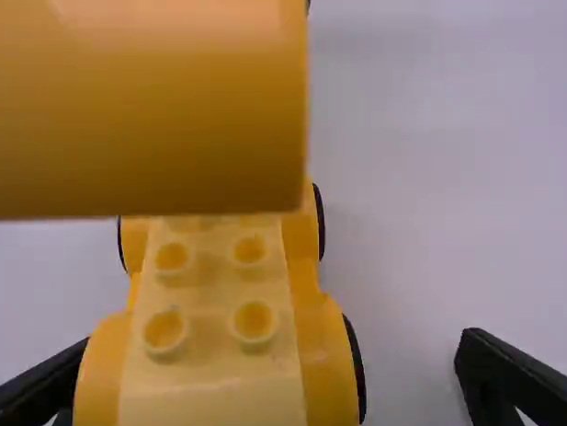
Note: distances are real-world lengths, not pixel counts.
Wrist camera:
| d(the spot at pixel (326, 305), the spot at pixel (45, 293)) | 0.102 m |
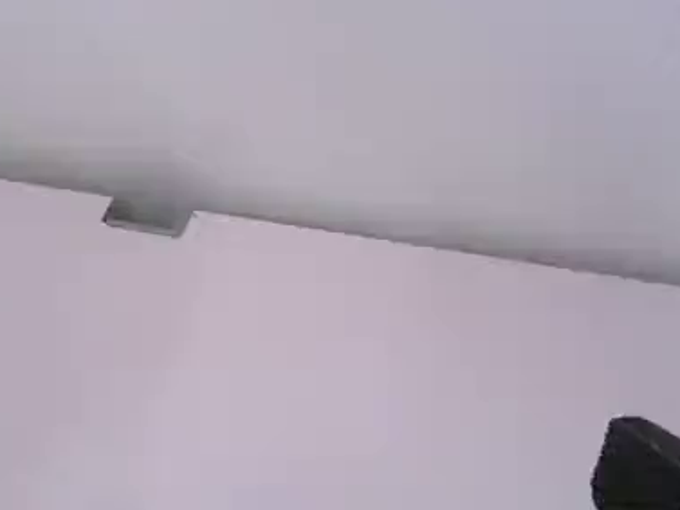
| d(the spot at pixel (172, 35), the spot at pixel (33, 65)) | 0.119 m |
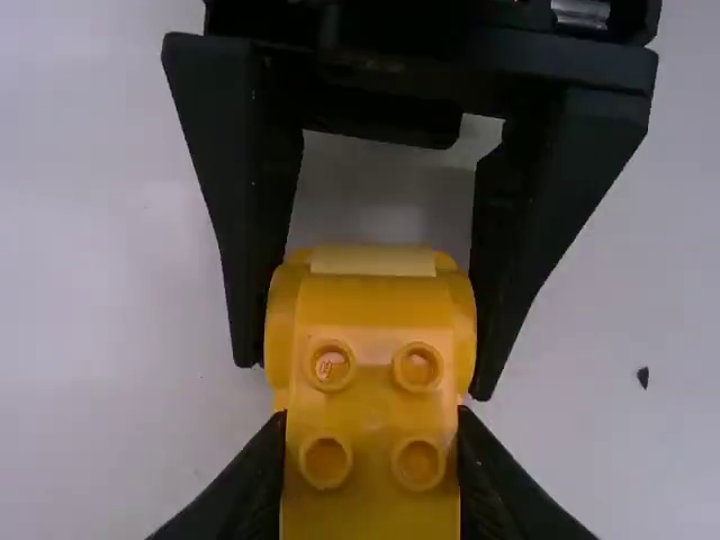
| d(the spot at pixel (360, 358), the spot at pixel (165, 456)) | 0.082 m |
